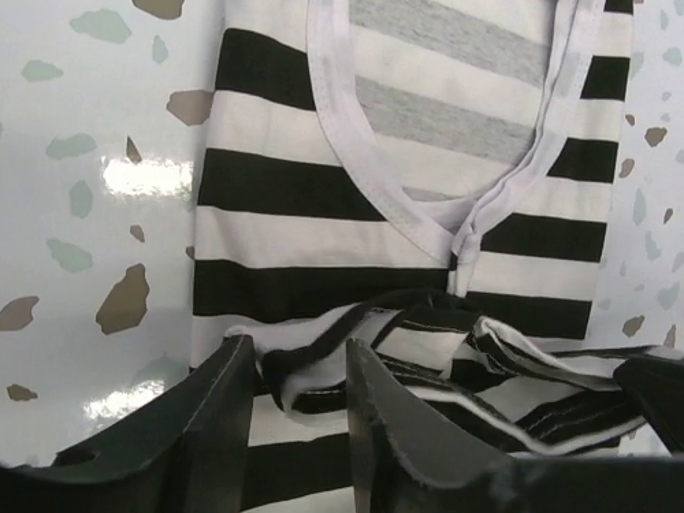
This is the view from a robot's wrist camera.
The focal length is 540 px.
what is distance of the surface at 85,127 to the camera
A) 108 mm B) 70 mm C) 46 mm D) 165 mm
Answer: D) 165 mm
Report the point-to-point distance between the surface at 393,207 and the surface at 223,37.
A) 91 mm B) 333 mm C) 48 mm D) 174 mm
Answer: A) 91 mm
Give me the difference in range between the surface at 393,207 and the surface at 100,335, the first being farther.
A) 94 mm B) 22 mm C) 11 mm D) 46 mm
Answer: D) 46 mm
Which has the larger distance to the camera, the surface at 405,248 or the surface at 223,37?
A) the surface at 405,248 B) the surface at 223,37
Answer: A) the surface at 405,248
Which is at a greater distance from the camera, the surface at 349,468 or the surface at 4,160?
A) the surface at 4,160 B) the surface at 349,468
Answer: B) the surface at 349,468
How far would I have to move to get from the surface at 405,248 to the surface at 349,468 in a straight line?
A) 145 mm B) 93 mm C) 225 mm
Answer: B) 93 mm
